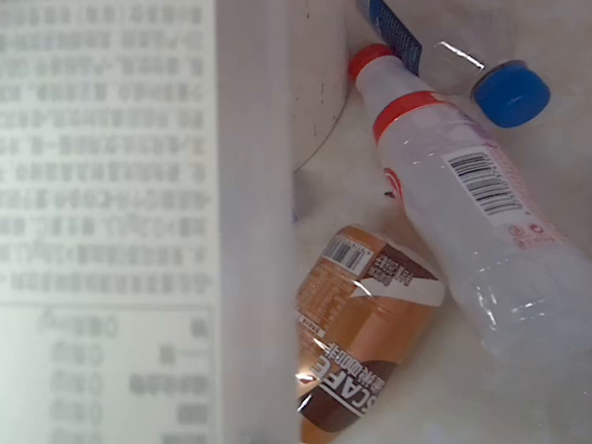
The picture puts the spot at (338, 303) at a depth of 30.2 centimetres.
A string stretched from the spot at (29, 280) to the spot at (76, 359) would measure 1.0 centimetres.
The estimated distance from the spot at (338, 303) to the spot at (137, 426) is 24.6 centimetres.
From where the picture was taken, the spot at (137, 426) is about 5.9 centimetres away.
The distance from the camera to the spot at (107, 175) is 5.8 centimetres.
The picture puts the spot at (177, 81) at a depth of 6.1 centimetres.
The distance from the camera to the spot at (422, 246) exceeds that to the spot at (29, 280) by 31.5 centimetres.
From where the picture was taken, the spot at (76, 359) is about 5.7 centimetres away.
